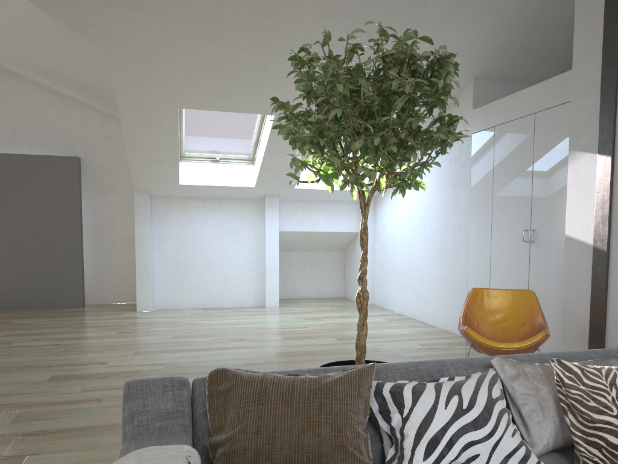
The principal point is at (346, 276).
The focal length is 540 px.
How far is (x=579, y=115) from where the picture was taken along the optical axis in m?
4.06

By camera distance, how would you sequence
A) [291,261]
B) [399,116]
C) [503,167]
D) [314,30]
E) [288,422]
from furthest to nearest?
[291,261], [503,167], [314,30], [399,116], [288,422]

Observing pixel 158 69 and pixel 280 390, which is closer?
pixel 280 390

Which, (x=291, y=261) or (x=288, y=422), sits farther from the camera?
(x=291, y=261)

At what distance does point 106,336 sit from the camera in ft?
19.3

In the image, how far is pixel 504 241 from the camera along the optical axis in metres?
5.27

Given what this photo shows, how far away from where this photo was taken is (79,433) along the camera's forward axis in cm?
307

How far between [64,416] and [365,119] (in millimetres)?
2638

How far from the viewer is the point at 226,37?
15.9 ft

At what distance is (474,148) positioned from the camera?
580 centimetres

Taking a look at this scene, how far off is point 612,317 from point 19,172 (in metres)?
7.87

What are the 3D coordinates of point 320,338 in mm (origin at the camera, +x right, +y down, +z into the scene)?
(-286, 679, 5915)

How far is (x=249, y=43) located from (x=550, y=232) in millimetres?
3210

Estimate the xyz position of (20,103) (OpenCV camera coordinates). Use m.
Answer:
(-4.81, -2.55, 7.92)

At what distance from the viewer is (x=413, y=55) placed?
6.88ft

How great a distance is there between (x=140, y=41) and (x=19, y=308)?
16.3 ft

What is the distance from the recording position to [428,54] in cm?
199

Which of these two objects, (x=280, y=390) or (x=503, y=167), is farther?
(x=503, y=167)

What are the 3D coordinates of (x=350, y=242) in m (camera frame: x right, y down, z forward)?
(0.08, -0.58, 9.20)

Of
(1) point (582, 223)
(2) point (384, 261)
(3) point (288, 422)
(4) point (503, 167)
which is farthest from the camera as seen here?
(2) point (384, 261)

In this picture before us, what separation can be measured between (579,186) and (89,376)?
410 centimetres

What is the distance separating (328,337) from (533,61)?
3.66 meters

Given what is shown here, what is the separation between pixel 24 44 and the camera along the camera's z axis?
577 cm
